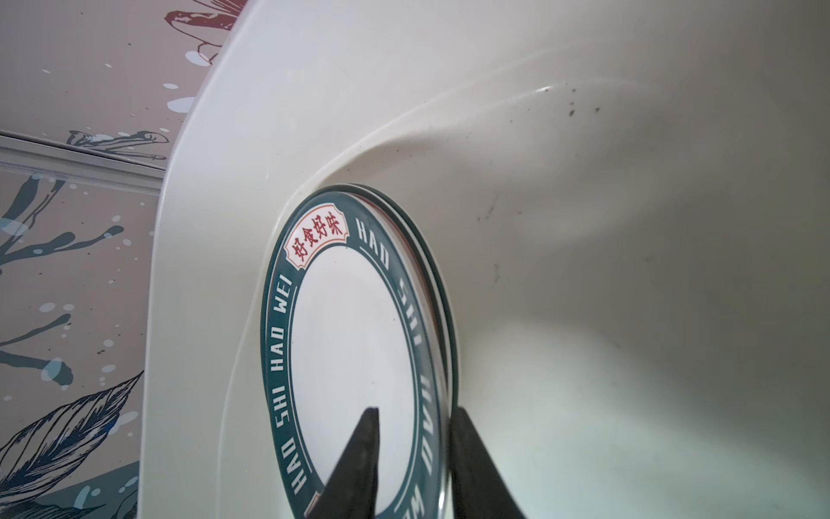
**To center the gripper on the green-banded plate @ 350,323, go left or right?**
left

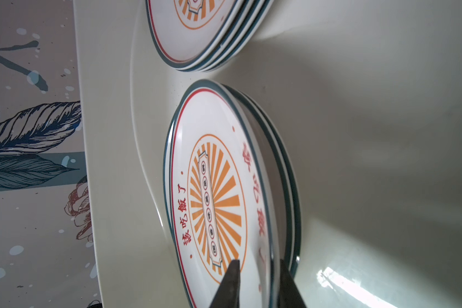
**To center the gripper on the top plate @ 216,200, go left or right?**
left

